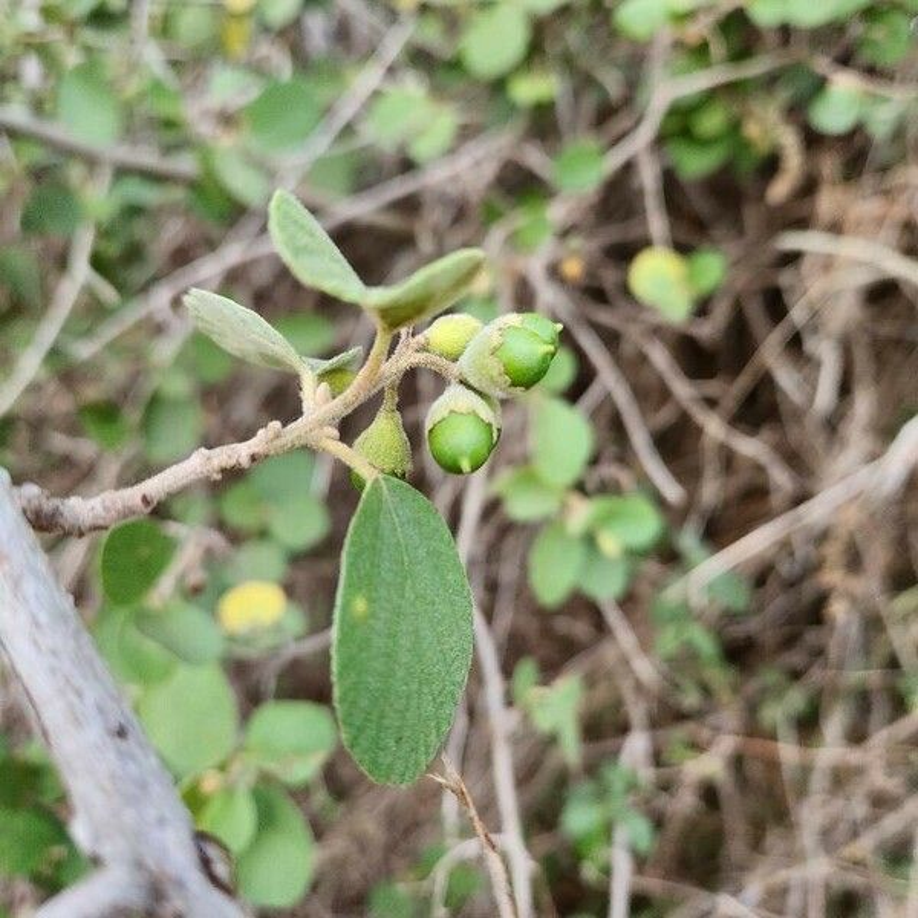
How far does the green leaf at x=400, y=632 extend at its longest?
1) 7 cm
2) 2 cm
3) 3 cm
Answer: 3)
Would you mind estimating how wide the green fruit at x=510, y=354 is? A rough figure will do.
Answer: 1 cm
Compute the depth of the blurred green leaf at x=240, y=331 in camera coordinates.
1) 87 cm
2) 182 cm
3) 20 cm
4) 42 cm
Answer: 3)
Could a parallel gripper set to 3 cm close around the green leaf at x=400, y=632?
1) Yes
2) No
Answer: 1)
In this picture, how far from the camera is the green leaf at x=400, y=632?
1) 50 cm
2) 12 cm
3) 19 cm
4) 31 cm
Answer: 3)
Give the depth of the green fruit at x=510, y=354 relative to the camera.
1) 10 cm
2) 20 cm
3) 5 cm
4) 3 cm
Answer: 2)
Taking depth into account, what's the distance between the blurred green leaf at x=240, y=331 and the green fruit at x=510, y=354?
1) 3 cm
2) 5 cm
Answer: 1)
